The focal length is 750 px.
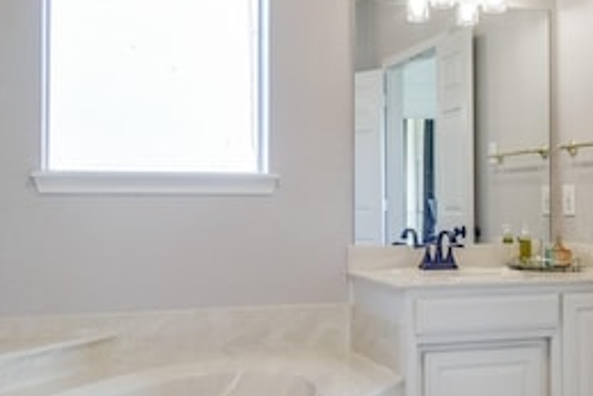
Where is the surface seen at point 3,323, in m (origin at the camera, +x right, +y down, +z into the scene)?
(-1.06, 0.46, 2.76)

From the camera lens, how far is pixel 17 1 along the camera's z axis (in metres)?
2.79

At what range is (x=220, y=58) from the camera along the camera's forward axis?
3.05 metres

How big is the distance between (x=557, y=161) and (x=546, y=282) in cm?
78

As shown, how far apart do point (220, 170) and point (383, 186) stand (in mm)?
673

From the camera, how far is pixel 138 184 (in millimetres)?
2897

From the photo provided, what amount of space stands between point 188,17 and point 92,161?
69 cm

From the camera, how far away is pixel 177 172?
2.94 meters

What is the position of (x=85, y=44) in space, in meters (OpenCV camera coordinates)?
(-0.80, -0.59, 2.91)

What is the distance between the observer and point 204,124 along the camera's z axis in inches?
119

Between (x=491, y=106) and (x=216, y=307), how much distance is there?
1447mm

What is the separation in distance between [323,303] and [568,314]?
95 cm

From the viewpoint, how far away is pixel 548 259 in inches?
120

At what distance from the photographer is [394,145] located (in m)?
3.12

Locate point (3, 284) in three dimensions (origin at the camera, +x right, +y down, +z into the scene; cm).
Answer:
(-107, 32, 277)

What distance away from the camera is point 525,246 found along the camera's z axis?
311cm

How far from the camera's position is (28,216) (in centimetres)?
279

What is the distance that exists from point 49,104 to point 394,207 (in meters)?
1.42
